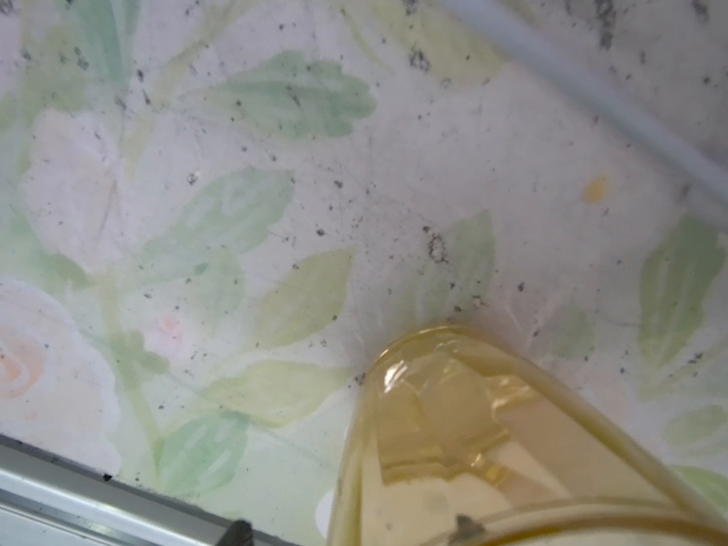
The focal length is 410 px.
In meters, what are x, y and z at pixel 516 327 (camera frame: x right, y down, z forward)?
(0.054, 0.019, 0.144)

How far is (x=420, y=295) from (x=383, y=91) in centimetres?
6.1

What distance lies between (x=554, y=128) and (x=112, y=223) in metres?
0.14

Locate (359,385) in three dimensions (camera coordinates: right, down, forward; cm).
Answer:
(-0.2, 4.0, 14.7)

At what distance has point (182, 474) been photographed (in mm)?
154

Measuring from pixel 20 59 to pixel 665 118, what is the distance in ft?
0.61

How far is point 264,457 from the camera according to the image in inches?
6.06

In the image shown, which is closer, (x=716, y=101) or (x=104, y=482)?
(x=716, y=101)

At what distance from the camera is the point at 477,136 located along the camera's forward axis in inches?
5.01

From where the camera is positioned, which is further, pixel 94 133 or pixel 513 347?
pixel 513 347

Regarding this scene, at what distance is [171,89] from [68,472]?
0.474 ft

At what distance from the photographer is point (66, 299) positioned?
13.4 cm

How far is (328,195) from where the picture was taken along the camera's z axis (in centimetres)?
12.9

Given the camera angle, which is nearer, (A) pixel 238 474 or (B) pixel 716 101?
(B) pixel 716 101

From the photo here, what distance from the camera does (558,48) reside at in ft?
0.40

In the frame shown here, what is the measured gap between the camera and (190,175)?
0.13 metres

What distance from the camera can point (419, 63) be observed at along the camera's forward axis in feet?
0.40

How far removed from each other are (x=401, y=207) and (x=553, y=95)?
0.05m

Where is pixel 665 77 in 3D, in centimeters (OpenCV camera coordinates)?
(8.7, -5.2, 12.6)

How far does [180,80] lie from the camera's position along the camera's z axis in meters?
0.12

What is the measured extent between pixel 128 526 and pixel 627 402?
0.680ft
